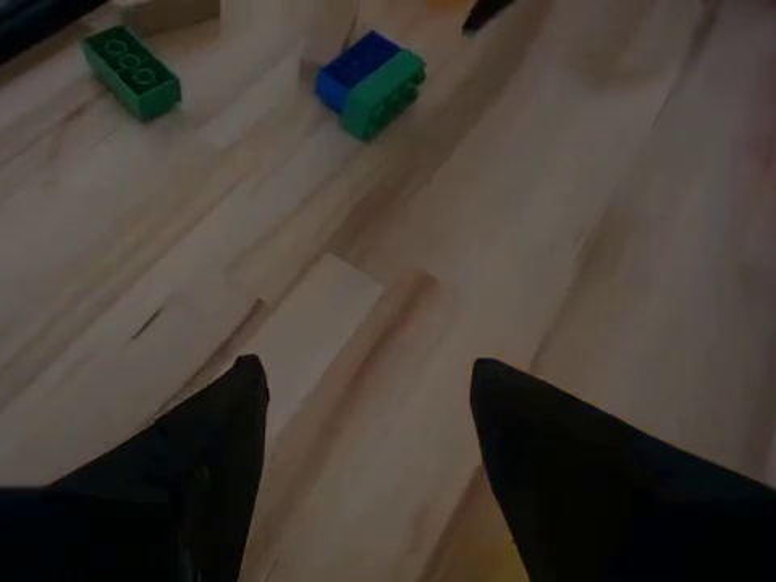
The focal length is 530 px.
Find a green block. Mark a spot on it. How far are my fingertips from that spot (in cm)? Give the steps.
Where the fingertips would meet: at (375, 386), depth ≈ 11.0 cm
Green block: at (138, 78), depth ≈ 33.1 cm
Ahead = object depth - fingertip depth = 33.1 - 11.0 = 22.1 cm
Right of the fingertips ≈ -13.0 cm
Down from the fingertips ≈ -15.7 cm
Distance = √(ahead² + right² + down²) = √(22.1² + (-13.0)² + (-15.7)²) = 30.1 cm
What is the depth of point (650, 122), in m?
0.412
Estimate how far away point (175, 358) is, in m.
0.274
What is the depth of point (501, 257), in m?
0.331
